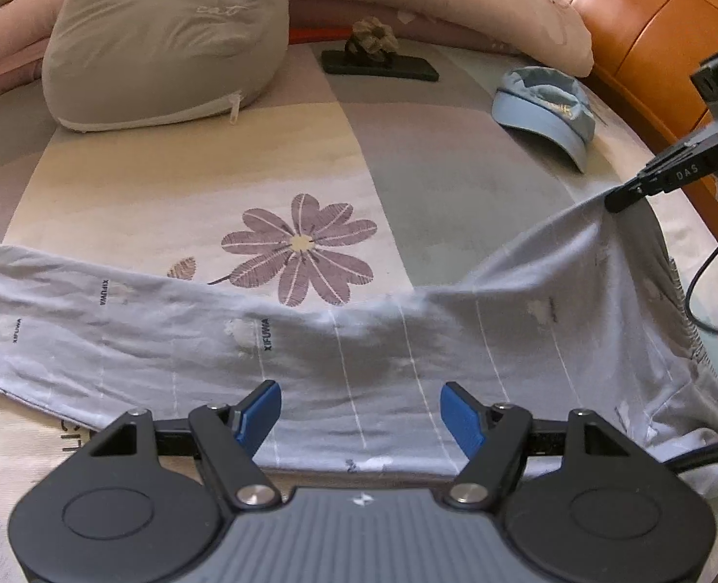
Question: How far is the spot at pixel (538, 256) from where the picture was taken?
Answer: The spot at pixel (538, 256) sits about 9.6 inches away.

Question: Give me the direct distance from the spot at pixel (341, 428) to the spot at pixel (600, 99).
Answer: Close to 37.1 inches.

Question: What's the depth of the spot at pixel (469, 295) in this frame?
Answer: The depth is 8.7 inches.

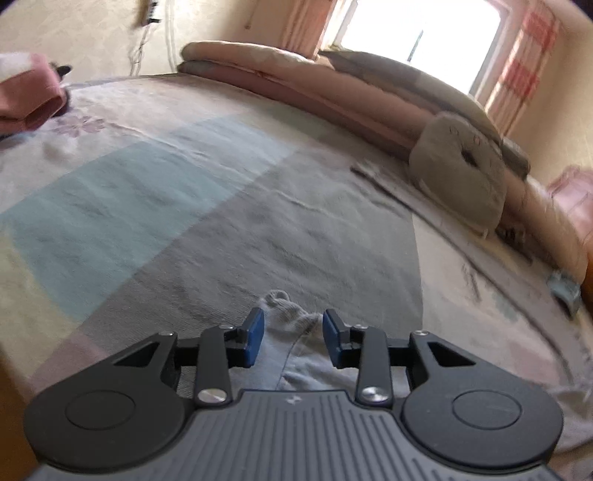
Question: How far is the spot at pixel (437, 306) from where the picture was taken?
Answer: The spot at pixel (437, 306) sits about 10.7 inches away.

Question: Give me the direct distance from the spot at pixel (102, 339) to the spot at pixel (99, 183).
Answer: Close to 7.0 inches.

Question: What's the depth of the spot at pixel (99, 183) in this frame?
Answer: The depth is 9.0 inches.

